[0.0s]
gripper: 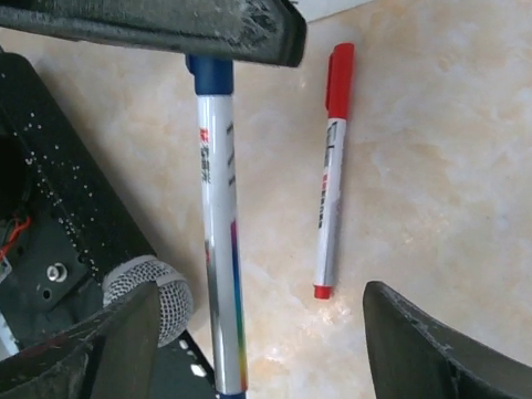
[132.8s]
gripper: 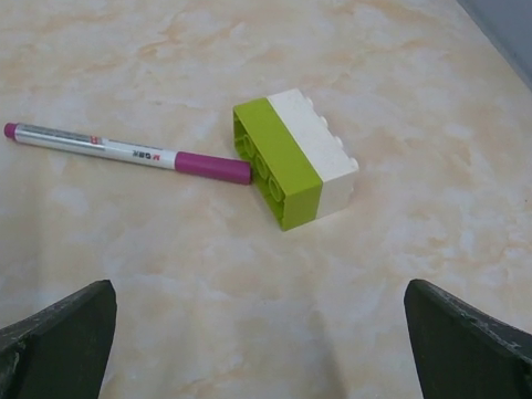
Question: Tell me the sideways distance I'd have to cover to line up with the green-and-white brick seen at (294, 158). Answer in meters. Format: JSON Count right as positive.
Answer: {"right_m": 0.013}

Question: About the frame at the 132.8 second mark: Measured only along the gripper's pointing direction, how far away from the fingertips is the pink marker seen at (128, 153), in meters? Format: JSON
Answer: {"answer_m": 0.118}

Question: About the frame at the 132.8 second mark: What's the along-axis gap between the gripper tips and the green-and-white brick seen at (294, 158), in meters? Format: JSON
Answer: {"answer_m": 0.095}

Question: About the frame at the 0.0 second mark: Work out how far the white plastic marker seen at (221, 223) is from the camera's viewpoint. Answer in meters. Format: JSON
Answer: {"answer_m": 0.140}

